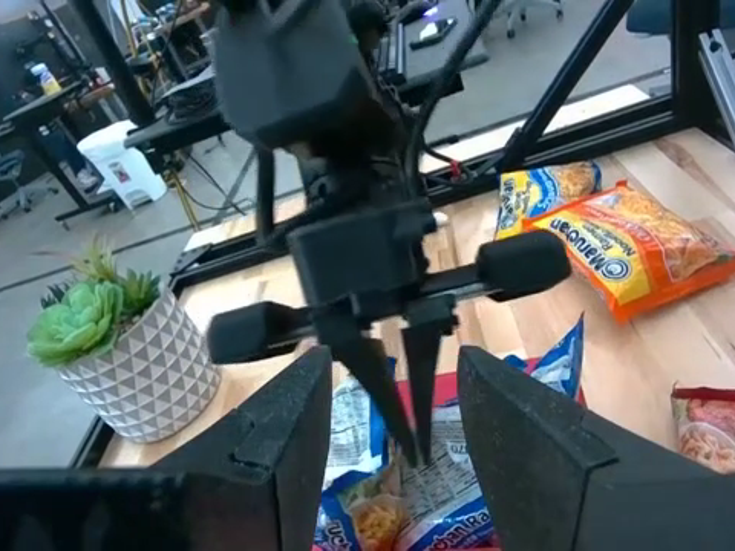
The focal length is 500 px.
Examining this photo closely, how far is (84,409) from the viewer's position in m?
2.10

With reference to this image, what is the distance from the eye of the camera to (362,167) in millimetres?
256

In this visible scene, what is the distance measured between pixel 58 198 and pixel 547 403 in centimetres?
577.6

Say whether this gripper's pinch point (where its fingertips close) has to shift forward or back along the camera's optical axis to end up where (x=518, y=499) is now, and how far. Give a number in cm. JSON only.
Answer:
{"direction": "back", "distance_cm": 3.2}

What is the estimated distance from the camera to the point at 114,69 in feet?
3.45

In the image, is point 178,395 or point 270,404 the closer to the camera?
point 270,404

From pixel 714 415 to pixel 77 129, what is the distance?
16.314ft

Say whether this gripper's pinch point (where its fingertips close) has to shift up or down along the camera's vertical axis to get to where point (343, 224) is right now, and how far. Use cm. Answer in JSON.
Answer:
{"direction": "up", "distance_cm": 4.1}

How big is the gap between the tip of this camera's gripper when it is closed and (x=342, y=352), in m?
0.14

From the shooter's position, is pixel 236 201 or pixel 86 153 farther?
pixel 86 153

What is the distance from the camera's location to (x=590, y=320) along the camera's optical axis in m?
0.43

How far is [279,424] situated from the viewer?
69mm

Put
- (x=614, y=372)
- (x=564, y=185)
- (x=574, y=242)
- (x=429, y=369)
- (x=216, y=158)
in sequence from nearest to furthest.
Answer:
(x=429, y=369), (x=614, y=372), (x=574, y=242), (x=564, y=185), (x=216, y=158)

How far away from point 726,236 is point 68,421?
2.38 meters

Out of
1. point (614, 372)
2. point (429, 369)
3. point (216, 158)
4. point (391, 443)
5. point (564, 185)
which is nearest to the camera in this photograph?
point (429, 369)

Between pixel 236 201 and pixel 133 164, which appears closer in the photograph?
pixel 236 201

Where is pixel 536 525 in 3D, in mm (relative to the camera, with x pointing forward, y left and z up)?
(71, -24, -36)

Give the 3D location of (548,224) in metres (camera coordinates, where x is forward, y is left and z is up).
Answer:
(0.483, -0.174, 0.049)

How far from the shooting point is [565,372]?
29.2 cm

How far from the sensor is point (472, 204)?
64.9 cm

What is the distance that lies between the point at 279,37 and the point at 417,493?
0.25 metres

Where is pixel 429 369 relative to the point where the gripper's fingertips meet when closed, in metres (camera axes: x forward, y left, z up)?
(0.142, -0.025, -0.027)

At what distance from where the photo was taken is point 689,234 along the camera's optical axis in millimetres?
425

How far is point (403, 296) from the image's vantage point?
0.25m

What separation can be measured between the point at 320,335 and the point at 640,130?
0.55 m

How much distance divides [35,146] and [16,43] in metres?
0.76

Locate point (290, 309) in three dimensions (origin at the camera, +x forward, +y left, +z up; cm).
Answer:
(27.6, 4.3, -1.9)
